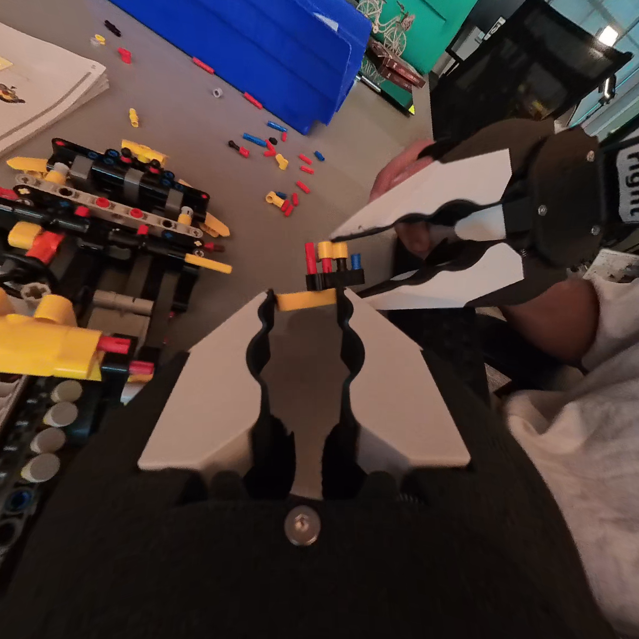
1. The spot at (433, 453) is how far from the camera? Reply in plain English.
The spot at (433, 453) has a depth from the camera of 6.6 cm.
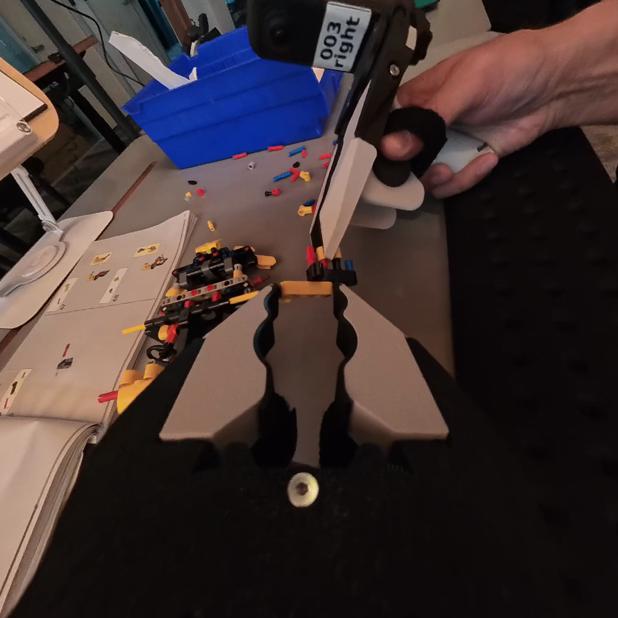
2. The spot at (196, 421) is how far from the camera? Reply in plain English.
The spot at (196, 421) has a depth from the camera of 6.6 cm.
